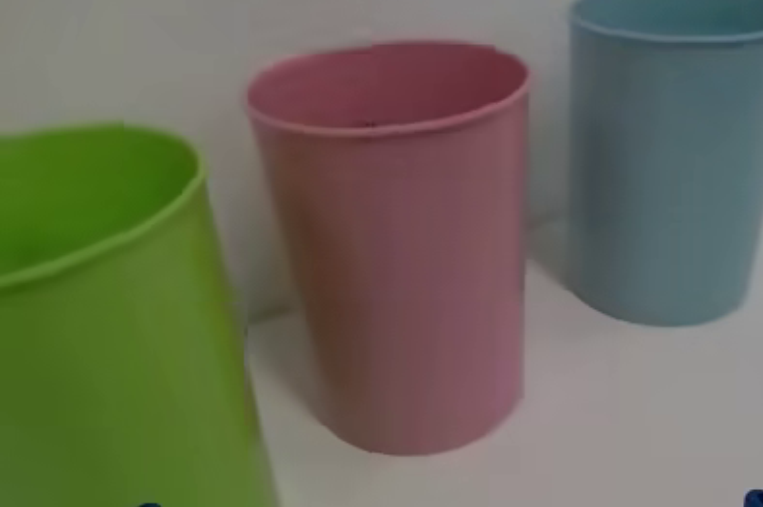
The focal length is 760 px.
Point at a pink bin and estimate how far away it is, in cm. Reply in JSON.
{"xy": [397, 206], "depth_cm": 38.5}
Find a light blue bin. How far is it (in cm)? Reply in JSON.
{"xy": [676, 122], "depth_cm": 49.4}
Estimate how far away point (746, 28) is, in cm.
56.2
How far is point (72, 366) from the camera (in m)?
0.294
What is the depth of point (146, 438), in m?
0.329
